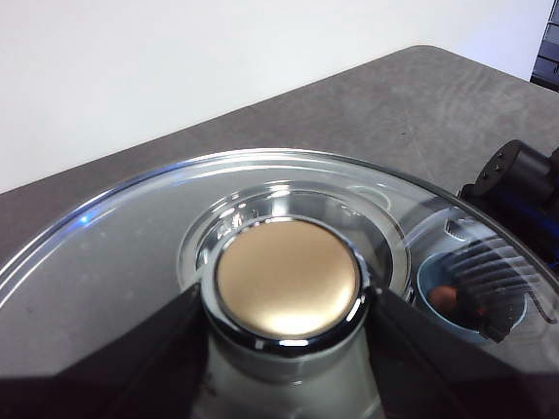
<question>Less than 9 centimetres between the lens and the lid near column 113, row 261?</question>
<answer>No.</answer>
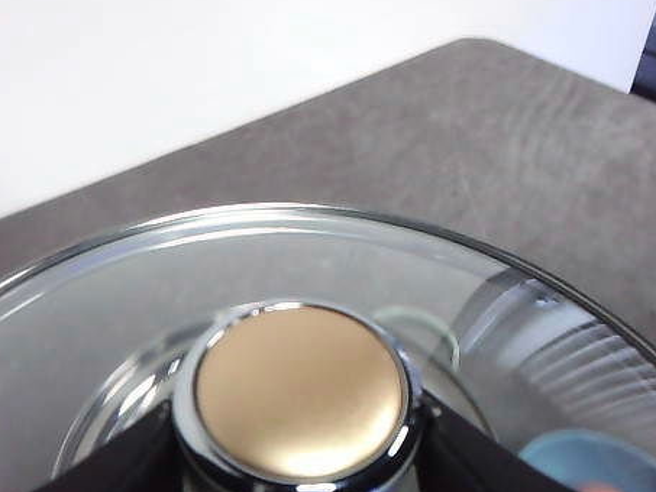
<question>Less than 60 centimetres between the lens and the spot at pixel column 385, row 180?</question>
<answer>No.</answer>
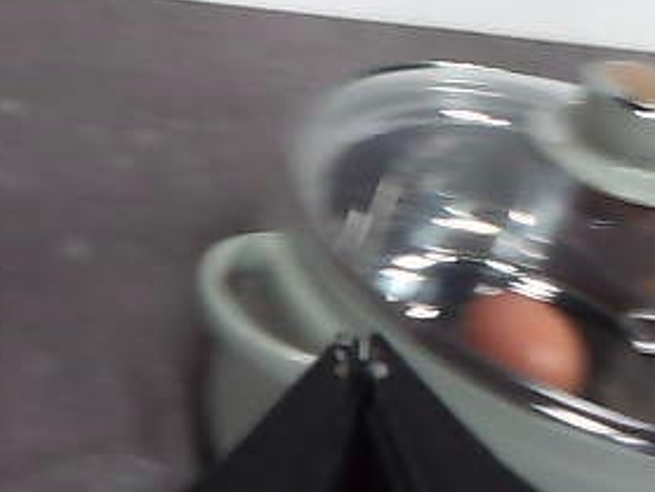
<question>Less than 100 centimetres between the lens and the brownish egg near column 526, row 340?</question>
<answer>Yes.</answer>
